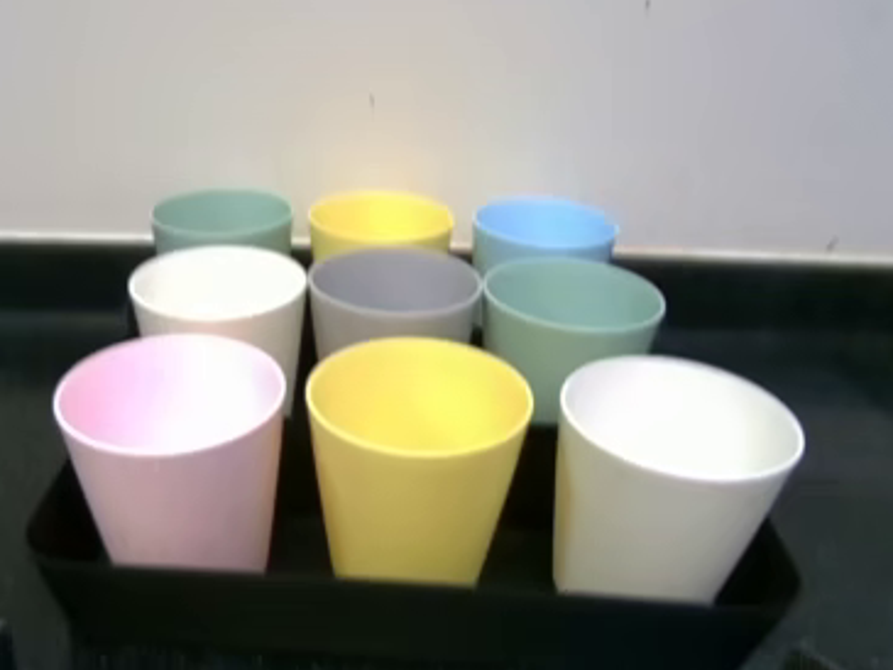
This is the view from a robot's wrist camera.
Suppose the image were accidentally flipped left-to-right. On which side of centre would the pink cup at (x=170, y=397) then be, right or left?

right

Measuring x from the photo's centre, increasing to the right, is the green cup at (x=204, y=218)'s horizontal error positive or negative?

negative

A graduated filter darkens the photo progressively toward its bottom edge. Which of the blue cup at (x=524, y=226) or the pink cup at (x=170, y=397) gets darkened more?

the pink cup

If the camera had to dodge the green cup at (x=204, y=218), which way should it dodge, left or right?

right

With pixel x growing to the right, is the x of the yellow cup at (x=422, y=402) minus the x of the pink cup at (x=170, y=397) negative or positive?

positive

